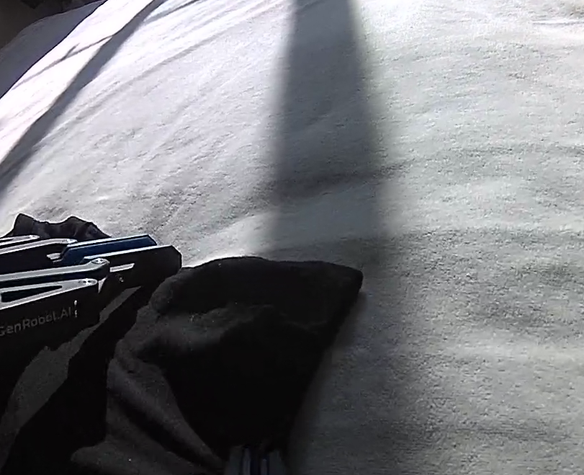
Operator: I'm trying to figure out if the black garment @ (222, 325) or the grey bedsheet @ (504, 153) is closer to the camera. Which?
Robot: The black garment is nearer the lens.
Operator: Can you estimate how far the black garment @ (222, 325) is from the point at (129, 142)?
Robot: Roughly 27.4 centimetres in a straight line.
Operator: Compare the point at (346, 86) with the point at (129, 142): which one is closer to the camera?
Robot: The point at (346, 86) is closer to the camera.
Operator: As seen in the photo, which lies farther from the camera: the point at (576, 423) or the point at (561, 249)?
Robot: Looks like the point at (561, 249).
Operator: For the point at (55, 311) and the point at (278, 70), which is farther from the camera?
Robot: That would be the point at (278, 70).
Operator: Camera distance of the point at (402, 453)?
Robot: Approximately 14.4 centimetres.
